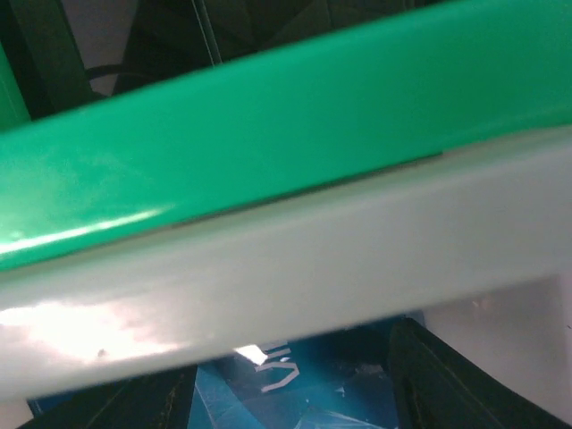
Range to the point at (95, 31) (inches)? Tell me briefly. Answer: The depth of the point at (95, 31) is 3.6 in.
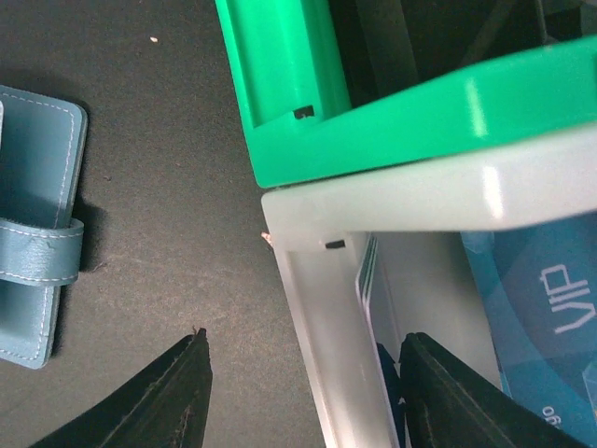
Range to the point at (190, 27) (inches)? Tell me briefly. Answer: The depth of the point at (190, 27) is 4.8 in.
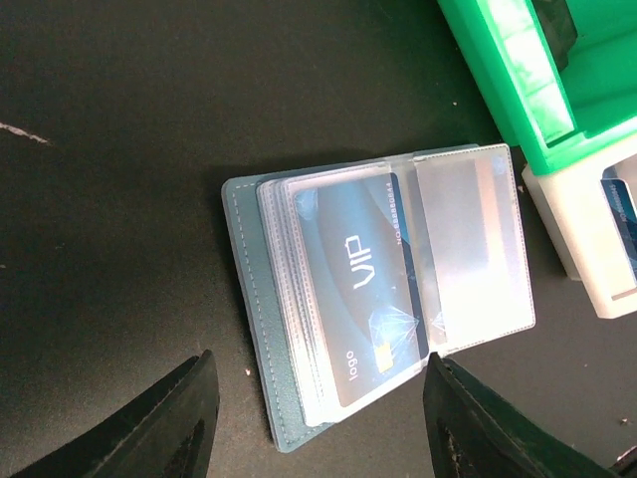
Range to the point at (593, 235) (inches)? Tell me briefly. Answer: The depth of the point at (593, 235) is 8.9 in.
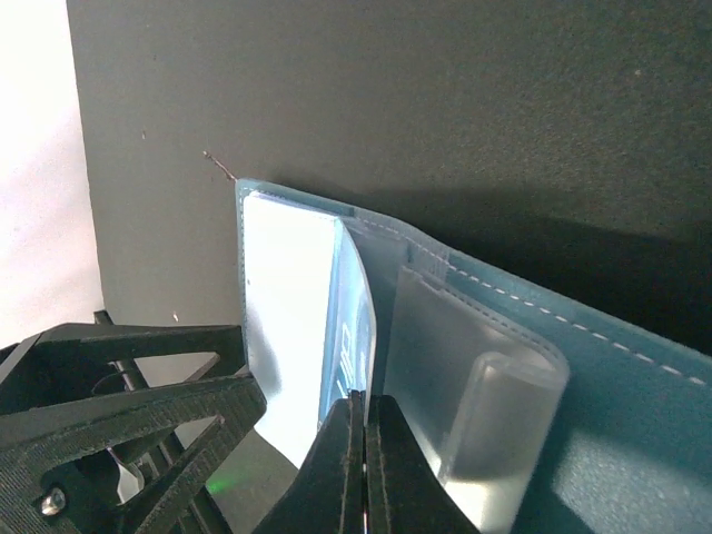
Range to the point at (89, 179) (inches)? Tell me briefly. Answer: The depth of the point at (89, 179) is 17.1 in.
